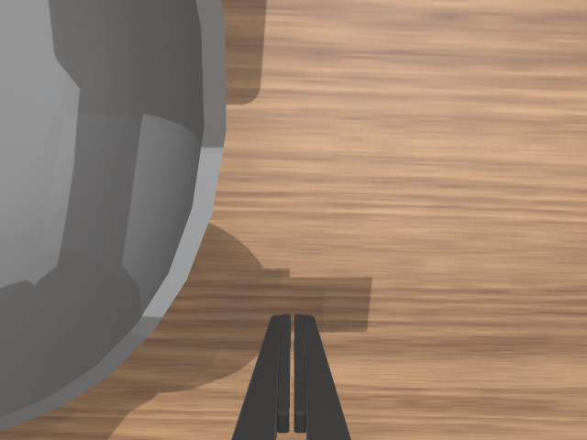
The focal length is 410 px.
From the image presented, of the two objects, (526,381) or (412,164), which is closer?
(412,164)

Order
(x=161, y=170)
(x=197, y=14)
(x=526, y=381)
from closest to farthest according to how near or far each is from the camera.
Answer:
(x=197, y=14) < (x=161, y=170) < (x=526, y=381)

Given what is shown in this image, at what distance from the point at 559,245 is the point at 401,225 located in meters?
0.049

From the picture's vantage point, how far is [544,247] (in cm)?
12.3

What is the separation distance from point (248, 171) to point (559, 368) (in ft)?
0.421

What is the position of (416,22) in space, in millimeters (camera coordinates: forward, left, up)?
(97, -29, 47)

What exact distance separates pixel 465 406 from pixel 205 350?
0.097 meters

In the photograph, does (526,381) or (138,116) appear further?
(526,381)

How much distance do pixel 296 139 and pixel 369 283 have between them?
5.1 centimetres

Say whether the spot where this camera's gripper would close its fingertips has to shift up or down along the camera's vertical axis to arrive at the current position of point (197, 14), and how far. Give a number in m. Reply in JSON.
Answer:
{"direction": "up", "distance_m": 0.051}

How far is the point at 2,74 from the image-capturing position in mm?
96

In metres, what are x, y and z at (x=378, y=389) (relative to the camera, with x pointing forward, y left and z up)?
(0.145, -0.030, -0.060)

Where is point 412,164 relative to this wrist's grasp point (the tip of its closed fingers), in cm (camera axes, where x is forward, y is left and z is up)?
(0.9, -3.3, 4.1)

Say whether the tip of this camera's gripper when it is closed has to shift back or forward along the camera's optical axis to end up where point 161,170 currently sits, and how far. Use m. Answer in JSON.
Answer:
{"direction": "back", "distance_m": 0.020}

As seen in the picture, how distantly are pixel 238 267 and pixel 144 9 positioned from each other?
7.2 cm

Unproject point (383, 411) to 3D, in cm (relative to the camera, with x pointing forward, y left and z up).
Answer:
(15.0, -3.3, -7.0)

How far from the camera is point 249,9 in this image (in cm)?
9.5

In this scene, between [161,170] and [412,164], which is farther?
[412,164]

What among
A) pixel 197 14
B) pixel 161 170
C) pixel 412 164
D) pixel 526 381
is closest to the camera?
pixel 197 14

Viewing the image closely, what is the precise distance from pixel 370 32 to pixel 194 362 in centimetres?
11.4

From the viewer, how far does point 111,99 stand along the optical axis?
9.6 centimetres

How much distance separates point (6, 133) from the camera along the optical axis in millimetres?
102

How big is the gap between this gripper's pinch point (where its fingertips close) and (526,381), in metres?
0.099

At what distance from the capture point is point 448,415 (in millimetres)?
152

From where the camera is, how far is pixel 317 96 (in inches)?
4.07

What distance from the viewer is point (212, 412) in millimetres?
148

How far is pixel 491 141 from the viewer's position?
0.109 m
